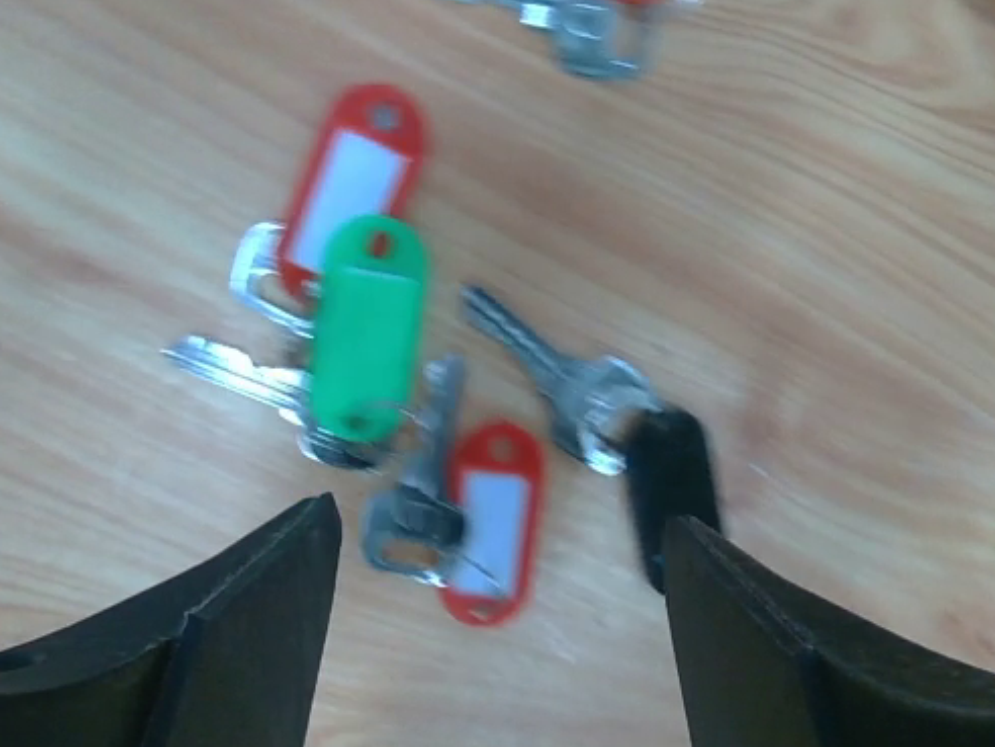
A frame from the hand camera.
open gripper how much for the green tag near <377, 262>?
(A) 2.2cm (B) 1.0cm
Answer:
(A)
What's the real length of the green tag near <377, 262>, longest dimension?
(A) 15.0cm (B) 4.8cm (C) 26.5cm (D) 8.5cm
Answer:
(B)
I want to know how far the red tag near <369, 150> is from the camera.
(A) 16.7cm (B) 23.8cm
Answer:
(A)
